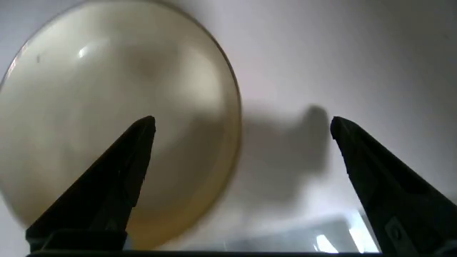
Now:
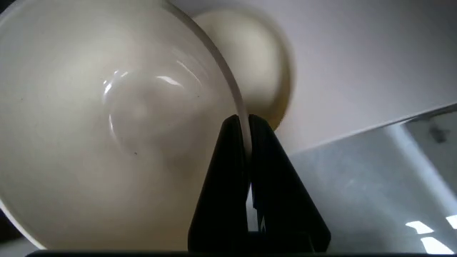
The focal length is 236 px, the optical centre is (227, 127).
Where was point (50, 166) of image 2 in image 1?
out of view
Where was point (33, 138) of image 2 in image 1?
out of view
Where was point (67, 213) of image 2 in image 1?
out of view
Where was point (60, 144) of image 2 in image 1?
out of view
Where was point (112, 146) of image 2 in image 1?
out of view
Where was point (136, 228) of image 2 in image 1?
out of view
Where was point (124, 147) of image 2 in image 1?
out of view
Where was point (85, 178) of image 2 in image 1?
out of view
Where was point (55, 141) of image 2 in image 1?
out of view
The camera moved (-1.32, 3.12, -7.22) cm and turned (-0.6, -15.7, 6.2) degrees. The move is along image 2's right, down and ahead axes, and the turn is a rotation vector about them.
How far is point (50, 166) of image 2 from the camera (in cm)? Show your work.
Match in image 1: out of view, so can't triangulate
Depth by eye ≈ 16.1 cm
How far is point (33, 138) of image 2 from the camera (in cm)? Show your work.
Match in image 1: out of view, so can't triangulate
Depth by eye ≈ 15.6 cm
